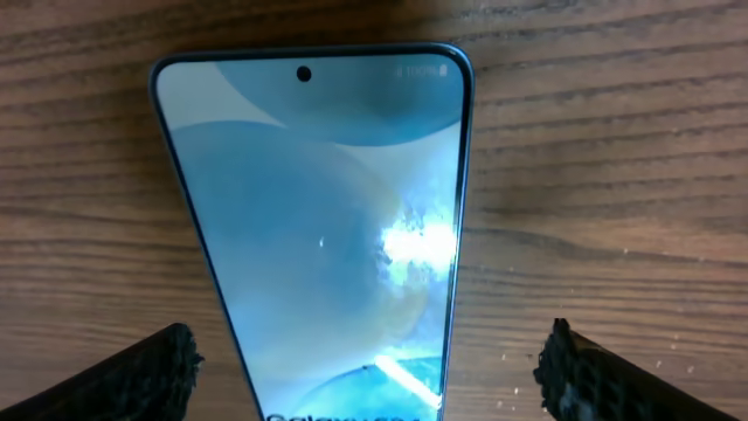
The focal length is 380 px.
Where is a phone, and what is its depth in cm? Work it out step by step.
Position in the image: (316, 211)
Edges: (198, 232), (462, 232)
Size in pixels = 462 - 198 = 264 px
Real size ≈ 7.6 cm
Depth = focal length · real size / size in pixels = 380 · 7.6 / 264 = 10.9 cm
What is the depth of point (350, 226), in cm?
10.5
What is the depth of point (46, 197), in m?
0.12
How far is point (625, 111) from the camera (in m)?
0.10
